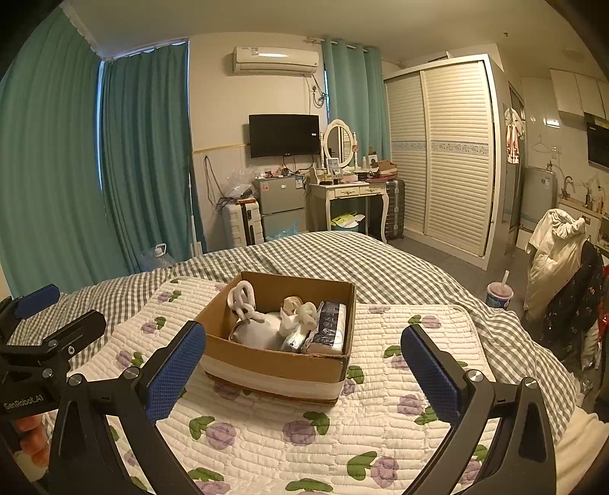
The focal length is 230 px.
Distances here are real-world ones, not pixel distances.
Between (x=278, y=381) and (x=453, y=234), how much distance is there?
2.395 metres

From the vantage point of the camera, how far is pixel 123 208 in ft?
5.572

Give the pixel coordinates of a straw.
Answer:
(506, 277)

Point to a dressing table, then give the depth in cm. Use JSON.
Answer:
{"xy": [350, 194], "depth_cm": 215.2}

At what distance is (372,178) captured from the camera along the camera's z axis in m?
2.254

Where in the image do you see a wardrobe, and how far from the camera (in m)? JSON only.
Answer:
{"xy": [449, 152], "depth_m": 1.808}

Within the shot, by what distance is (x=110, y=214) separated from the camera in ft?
5.322

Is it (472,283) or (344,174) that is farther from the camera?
(344,174)

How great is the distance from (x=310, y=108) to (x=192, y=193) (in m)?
1.470

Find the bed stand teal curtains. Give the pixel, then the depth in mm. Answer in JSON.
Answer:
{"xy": [133, 152], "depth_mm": 1608}

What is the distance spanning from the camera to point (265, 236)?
6.496 feet

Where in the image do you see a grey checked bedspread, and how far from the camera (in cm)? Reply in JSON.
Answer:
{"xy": [343, 259], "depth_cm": 65.6}

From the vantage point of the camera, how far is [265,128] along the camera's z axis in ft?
6.464

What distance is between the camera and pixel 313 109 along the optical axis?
6.999 ft

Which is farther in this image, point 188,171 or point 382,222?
point 382,222

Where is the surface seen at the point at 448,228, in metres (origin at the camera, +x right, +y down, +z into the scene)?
(1.496, -0.280, 2.094)

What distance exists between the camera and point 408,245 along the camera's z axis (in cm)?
240.4

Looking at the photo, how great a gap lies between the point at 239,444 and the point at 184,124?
236.1 cm

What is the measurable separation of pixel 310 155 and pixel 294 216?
0.741 metres

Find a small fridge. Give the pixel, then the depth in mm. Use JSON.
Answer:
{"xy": [280, 206], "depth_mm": 1972}

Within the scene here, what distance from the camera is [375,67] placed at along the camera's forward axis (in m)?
2.091

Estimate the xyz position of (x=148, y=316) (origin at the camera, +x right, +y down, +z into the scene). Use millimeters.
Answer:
(-361, 142, 447)
